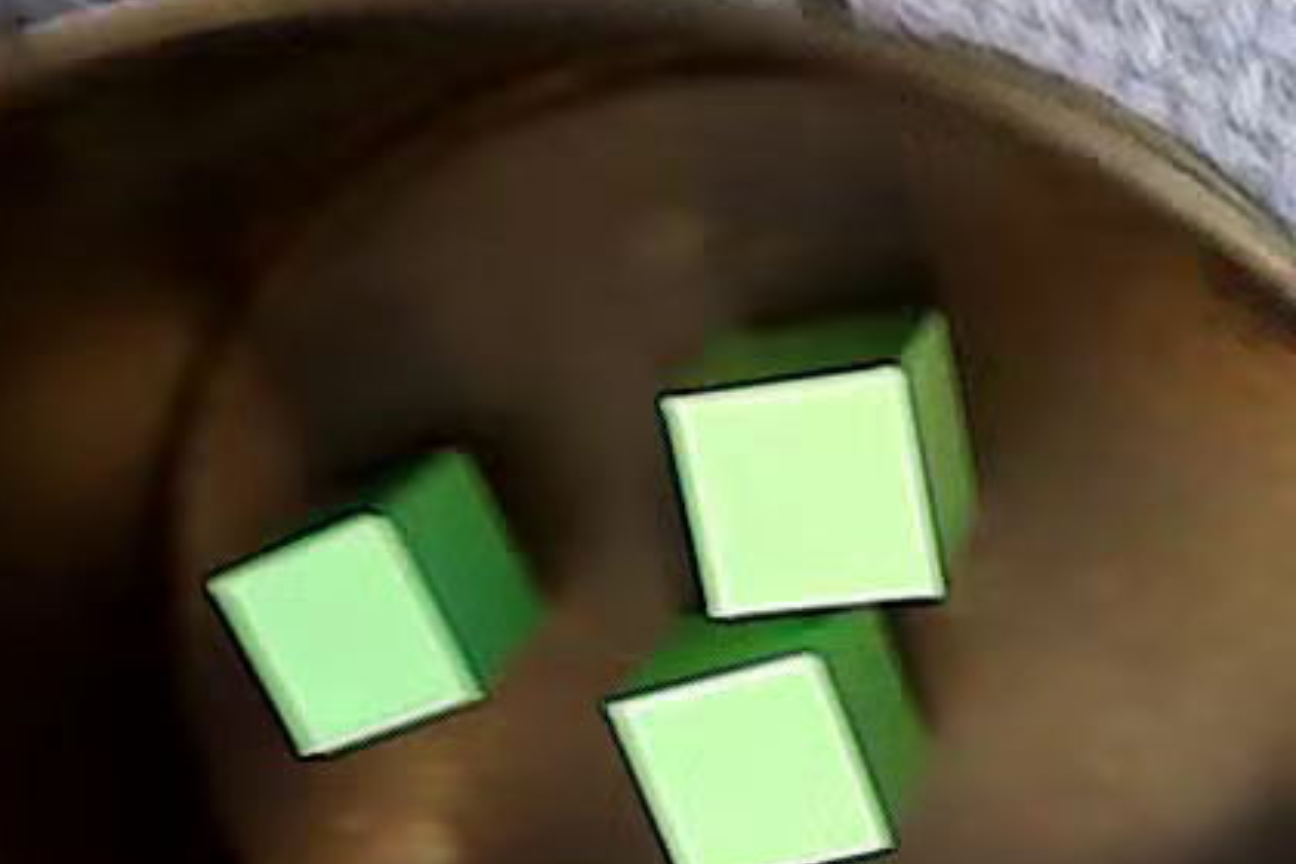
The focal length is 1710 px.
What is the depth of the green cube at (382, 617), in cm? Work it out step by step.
Real span ≈ 3.4 cm
Opposite edges: (263, 683), (509, 547)
Apparent span = √((509 - 263)² + (683 - 547)²) = 281 px
Depth = focal length × real span / apparent span = 1710 × 3.4 / 281 = 20.7 cm
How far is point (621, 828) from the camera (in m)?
0.23
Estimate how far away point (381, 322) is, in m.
0.21
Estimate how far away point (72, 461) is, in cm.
20.6
